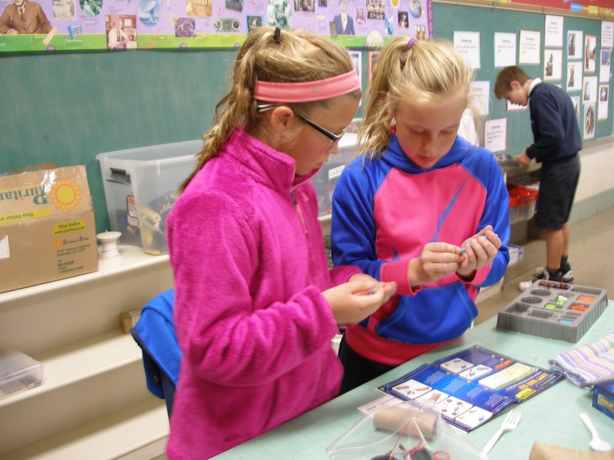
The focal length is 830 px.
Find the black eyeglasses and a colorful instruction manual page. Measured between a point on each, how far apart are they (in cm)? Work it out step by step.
Black eyeglasses: at (310, 124), depth ≈ 135.6 cm
Colorful instruction manual page: at (472, 386), depth ≈ 150.0 cm
Difference across the image ≈ 54.0 cm
Depth difference = 150.0 - 135.6 = 14.4 cm
Distance = √(difference across the image² + depth difference²) = √(54.0² + 14.4²) = 55.9 cm
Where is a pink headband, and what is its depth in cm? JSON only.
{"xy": [307, 90], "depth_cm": 133.6}
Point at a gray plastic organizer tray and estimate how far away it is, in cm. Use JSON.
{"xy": [554, 310], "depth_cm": 176.9}
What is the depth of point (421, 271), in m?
1.51
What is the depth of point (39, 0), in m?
2.26
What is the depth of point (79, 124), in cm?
244.5
